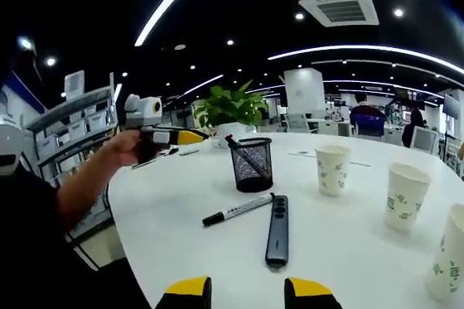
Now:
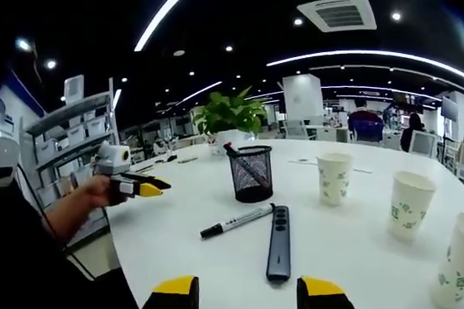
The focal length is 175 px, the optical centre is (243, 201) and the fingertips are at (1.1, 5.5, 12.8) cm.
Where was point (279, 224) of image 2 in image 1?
[278, 212]
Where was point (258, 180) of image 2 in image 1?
[258, 171]
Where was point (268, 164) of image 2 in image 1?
[268, 155]
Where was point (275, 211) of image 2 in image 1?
[275, 200]
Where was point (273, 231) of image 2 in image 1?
[273, 219]
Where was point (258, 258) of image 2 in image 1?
[258, 243]
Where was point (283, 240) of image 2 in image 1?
[282, 227]
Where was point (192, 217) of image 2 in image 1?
[194, 206]
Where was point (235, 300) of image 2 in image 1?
[236, 282]
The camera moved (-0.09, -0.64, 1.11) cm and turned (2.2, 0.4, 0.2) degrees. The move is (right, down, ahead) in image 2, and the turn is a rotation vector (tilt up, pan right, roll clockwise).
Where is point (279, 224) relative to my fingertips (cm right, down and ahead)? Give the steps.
Same point in image 1: (278, 212)
Lens distortion: small
Without the rotation = (278, 212) rotated by (-2.2, -0.4, -0.2) degrees = (277, 219)
Parallax in y = 219 - 224 = -5 px, too small to triangulate
Depth: about 23.8 cm
Right of the camera: about 5.1 cm
Down from the camera: about 3.3 cm
Offset = (right, down, depth) - fingertips = (5.1, 3.3, 23.8) - (1.1, 5.5, 12.8) = (4.0, -2.2, 11.0) cm
Is that point where the fingertips would close? no
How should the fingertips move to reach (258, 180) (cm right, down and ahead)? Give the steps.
Same point in image 1: (258, 171)
Lens distortion: small
Without the rotation = (258, 171) rotated by (-2.2, -0.4, -0.2) degrees = (257, 178)
Parallax in y = 178 - 180 = -2 px, too small to triangulate
Depth: about 32.5 cm
Right of the camera = (x - centre x) * depth / focal length = (258 - 243) * 32.5 / 175 = 2.8 cm
Down from the camera = (y - centre y) * depth / focal length = (180 - 201) * 32.5 / 175 = -3.9 cm
Offset = (right, down, depth) - fingertips = (2.8, -3.9, 32.5) - (1.1, 5.5, 12.8) = (1.7, -9.4, 19.7) cm
Is that point where the fingertips would close? no
